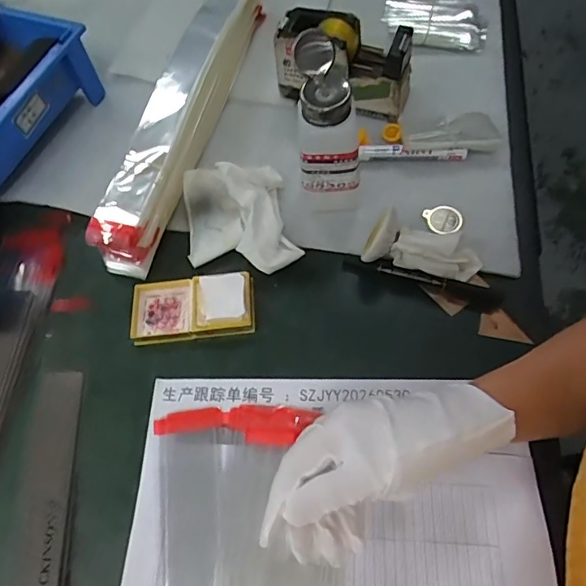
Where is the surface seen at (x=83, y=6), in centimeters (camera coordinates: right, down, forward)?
(-27.7, -37.8, 64.7)

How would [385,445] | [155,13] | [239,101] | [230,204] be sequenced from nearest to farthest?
[385,445], [230,204], [239,101], [155,13]

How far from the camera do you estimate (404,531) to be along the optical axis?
0.355 metres

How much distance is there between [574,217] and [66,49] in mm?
1156

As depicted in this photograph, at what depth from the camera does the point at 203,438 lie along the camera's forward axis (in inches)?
15.72

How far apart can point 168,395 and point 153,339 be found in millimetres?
52

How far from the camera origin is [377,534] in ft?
1.166

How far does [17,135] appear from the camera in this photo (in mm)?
501

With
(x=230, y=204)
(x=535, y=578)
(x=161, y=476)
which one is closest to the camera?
(x=535, y=578)

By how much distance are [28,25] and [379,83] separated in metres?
0.386

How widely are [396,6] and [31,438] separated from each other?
569 mm

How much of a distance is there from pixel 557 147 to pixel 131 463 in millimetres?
1431

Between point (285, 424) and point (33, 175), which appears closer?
point (285, 424)

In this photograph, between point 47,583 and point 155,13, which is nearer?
point 47,583

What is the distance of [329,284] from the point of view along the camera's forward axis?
44.9 cm

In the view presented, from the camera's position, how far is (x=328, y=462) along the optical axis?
0.983 feet

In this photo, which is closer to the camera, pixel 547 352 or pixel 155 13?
pixel 547 352

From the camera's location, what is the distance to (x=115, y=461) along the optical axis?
394 mm

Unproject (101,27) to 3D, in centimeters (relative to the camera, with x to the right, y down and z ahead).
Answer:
(-25.9, -35.9, 66.3)

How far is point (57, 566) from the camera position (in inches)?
14.20

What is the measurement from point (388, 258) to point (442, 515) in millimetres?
205

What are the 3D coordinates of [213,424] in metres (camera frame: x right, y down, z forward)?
(-0.064, 0.106, 0.403)

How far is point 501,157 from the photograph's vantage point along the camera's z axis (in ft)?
1.558
